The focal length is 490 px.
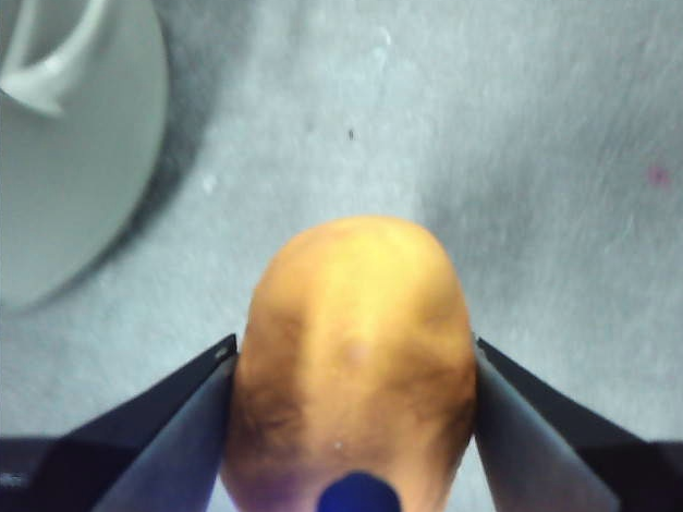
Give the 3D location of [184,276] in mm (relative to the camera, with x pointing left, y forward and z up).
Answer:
(90, 284, -12)

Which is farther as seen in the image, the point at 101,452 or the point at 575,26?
the point at 575,26

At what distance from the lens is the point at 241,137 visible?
287 mm

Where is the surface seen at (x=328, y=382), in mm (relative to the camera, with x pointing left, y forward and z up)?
(2, 90, -23)

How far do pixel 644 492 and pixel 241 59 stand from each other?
0.289m

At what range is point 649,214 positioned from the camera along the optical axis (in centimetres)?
24.5

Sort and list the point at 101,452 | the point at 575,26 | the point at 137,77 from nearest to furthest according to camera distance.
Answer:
the point at 101,452 < the point at 137,77 < the point at 575,26

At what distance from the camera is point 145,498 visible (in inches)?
3.19

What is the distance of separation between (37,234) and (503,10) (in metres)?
0.260

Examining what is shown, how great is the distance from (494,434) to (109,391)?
0.246m

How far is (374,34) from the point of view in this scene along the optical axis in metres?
0.280

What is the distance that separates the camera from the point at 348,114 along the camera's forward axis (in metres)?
0.278

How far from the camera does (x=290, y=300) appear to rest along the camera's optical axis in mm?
100

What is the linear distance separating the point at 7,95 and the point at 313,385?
0.162 m

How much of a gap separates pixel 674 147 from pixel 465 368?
0.696ft

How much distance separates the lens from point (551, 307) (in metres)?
0.249

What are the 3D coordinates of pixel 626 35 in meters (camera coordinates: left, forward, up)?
(-0.150, 0.255, 0.116)

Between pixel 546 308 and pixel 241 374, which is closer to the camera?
pixel 241 374

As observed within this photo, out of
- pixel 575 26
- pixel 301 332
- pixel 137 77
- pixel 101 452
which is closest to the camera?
pixel 101 452

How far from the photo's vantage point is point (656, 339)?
0.784 feet

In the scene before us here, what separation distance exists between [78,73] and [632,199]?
0.253 metres

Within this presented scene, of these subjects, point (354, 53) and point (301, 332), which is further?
point (354, 53)

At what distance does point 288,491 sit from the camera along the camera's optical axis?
3.74 inches
